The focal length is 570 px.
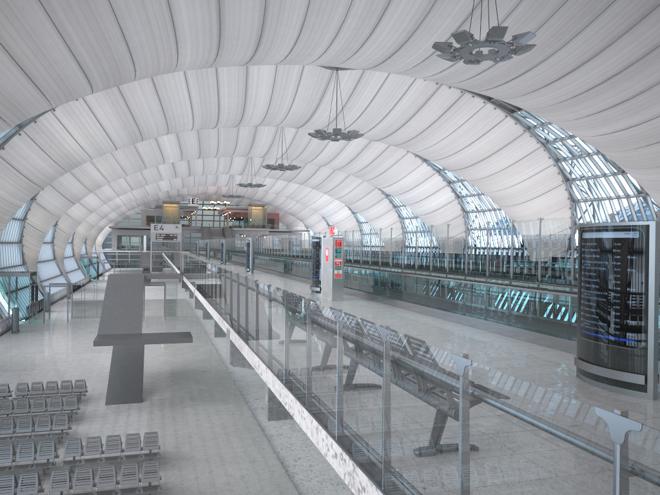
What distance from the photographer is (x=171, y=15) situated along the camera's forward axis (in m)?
23.9

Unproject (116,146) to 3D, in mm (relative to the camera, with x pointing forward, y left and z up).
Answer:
(44186, 16517, 7798)

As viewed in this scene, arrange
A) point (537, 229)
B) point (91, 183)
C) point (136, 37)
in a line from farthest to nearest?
point (91, 183) → point (136, 37) → point (537, 229)

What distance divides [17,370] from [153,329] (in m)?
14.9

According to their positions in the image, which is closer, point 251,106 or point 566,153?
point 251,106

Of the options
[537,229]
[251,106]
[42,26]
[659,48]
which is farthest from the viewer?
[251,106]

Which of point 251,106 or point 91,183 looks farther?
point 91,183

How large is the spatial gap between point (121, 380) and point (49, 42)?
46.6ft

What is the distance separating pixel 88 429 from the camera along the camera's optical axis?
65.8ft

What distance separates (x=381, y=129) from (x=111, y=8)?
29664mm

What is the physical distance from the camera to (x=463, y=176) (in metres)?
55.7

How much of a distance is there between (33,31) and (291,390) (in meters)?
21.5

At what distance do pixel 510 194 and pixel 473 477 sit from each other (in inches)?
2112

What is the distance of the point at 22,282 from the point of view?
45.6 m

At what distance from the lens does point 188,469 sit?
654 inches

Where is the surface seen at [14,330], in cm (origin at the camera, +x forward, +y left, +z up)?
(4055, 2238, -588)

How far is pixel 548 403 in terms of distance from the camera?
84.6 inches

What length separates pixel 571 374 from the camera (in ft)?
23.6

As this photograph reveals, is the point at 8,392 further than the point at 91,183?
No

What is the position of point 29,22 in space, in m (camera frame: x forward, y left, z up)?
(21.51, 11.32, 8.45)

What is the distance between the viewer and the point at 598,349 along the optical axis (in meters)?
6.51

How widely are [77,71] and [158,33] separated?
393 centimetres

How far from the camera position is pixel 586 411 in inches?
77.3
